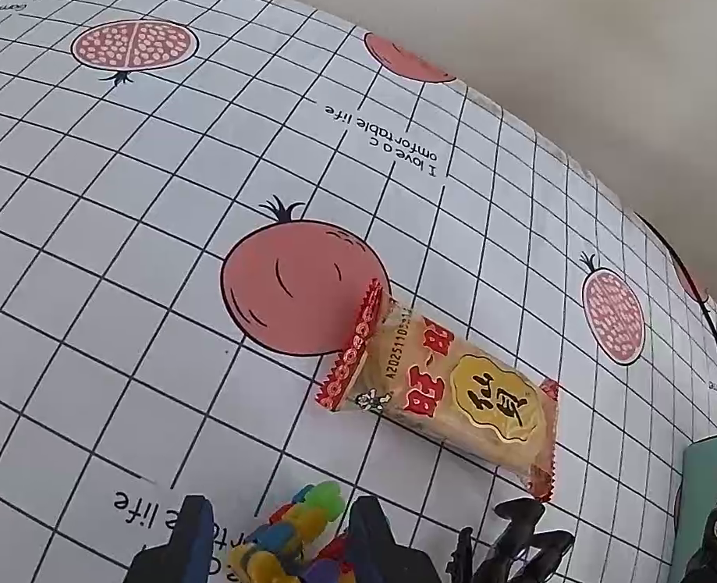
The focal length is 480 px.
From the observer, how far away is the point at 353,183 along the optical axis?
230mm

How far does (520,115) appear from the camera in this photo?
40.4 cm

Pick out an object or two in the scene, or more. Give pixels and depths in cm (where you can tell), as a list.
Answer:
- pomegranate-print tabletop (7, 258): 14.9 cm
- colourful toy (299, 567)

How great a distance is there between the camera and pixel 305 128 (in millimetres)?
237

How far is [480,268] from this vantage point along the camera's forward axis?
237 mm

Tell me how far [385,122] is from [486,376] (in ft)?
0.52

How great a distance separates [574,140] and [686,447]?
10.92 inches

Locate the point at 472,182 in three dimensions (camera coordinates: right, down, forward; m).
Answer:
(0.067, -0.064, 0.269)

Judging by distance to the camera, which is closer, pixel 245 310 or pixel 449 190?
pixel 245 310

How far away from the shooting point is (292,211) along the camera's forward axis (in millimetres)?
208

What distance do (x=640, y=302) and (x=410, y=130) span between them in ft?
0.63

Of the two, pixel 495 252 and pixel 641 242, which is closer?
pixel 495 252

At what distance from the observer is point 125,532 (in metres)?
0.12

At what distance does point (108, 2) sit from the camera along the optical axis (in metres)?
0.24

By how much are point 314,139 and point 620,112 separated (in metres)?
0.30

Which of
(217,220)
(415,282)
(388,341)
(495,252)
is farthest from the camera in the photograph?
(495,252)

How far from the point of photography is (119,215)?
0.18 meters

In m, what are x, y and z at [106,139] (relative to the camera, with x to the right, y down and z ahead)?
(-0.110, -0.075, 0.191)
